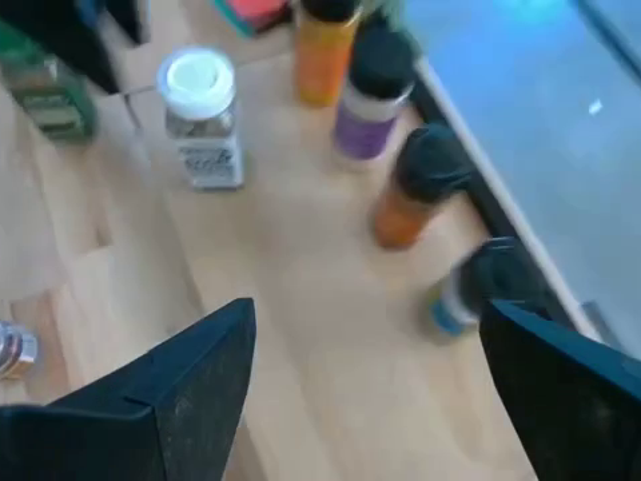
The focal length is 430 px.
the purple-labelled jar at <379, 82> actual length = 0.10 meters
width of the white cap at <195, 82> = 0.04 meters
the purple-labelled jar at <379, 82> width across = 0.04 meters
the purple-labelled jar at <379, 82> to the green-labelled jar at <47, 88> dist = 0.26 meters
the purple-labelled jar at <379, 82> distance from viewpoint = 0.27 meters
